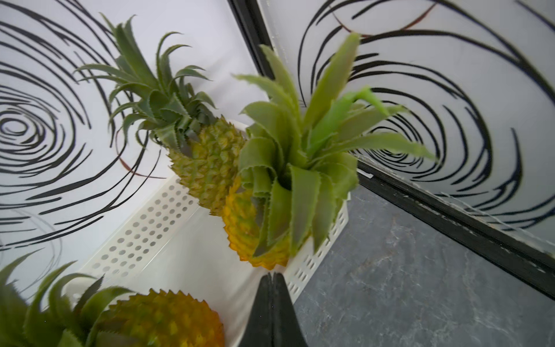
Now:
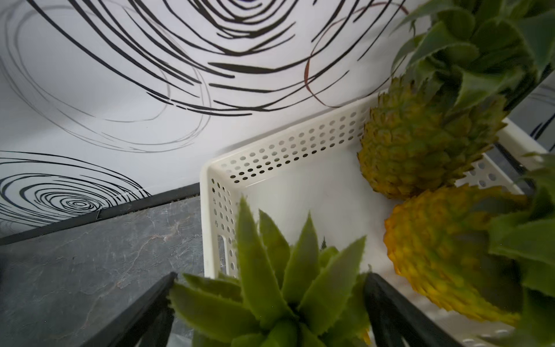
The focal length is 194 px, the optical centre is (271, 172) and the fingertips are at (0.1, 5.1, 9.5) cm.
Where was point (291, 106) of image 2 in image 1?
[136, 193]
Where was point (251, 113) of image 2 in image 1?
[102, 215]
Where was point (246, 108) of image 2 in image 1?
[92, 214]
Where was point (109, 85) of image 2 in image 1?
out of view
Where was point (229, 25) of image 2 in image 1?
[27, 167]
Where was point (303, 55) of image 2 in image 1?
[112, 157]
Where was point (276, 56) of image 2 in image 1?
[88, 168]
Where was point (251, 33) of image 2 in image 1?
[52, 164]
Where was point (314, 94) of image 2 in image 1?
[148, 176]
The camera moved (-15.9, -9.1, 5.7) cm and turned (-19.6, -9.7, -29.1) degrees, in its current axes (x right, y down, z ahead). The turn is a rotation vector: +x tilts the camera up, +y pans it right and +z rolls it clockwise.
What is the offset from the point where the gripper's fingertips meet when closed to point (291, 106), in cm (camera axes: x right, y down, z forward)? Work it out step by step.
In image 1: (136, 193)
Lens distortion: small
With the camera's turn undone = (136, 193) rotated by (19.6, 9.7, 29.1) degrees = (194, 70)
Shift in x = 194 - 291 = -97 px
Pixels from centre = 194 - 271 = -77 px
Depth = (focal length · move right - pixels from centre · move ahead) / shift = (194 · (-15.9) - (-77) · 5.7) / (-97) = (-3084.6 - (-438.9)) / (-97) = -2645.7 / (-97) = 27.3 cm
Right of the camera ≈ 2.7 cm
Down from the camera ≈ -8.6 cm
Offset = (right, down, depth) - fingertips = (2.7, -8.6, 27.3) - (0.1, 5.1, 9.5) = (2.6, -13.7, 17.8) cm
Would closing now pinch that exact spot? no
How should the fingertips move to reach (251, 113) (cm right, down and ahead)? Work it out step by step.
In image 1: (102, 215)
Lens distortion: small
With the camera's turn undone = (102, 215) rotated by (19.6, 9.7, 29.1) degrees = (161, 76)
Shift in x = 161 - 251 = -90 px
Pixels from centre = 161 - 271 = -110 px
Depth = (focal length · move right - pixels from centre · move ahead) / shift = (194 · (-15.9) - (-110) · 5.7) / (-90) = (-3084.6 - (-627)) / (-90) = -2457.6 / (-90) = 27.3 cm
Right of the camera ≈ -2.8 cm
Down from the camera ≈ -7.7 cm
Offset = (right, down, depth) - fingertips = (-2.8, -7.7, 27.3) - (0.1, 5.1, 9.5) = (-2.9, -12.8, 17.8) cm
Would closing now pinch that exact spot? no
